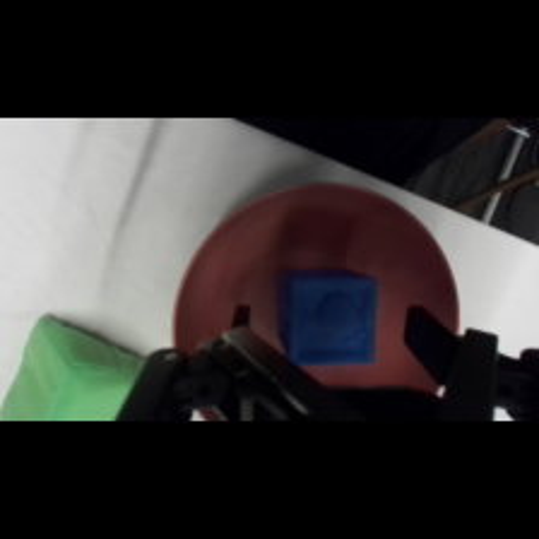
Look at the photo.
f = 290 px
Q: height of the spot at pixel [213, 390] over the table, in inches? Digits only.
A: 5.0
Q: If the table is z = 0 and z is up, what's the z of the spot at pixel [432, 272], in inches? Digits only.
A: 2.0
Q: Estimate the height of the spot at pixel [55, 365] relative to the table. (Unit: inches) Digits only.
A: 1.4
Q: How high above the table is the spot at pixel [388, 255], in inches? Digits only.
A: 1.0
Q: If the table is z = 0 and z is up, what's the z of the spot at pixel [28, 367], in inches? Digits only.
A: 0.8
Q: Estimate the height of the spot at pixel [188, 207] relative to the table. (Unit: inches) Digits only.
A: 0.0
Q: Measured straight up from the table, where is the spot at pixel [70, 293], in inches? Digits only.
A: 0.0
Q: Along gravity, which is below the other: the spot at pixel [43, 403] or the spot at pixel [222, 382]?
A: spot at pixel [43, 403]
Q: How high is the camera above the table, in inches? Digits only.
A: 8.7
